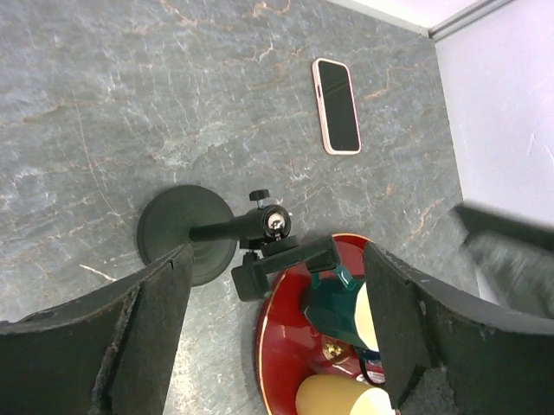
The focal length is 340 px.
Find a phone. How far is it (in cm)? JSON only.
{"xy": [331, 75], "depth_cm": 54.3}
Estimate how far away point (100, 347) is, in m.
0.073
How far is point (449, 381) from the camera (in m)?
0.074
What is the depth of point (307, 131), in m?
0.507
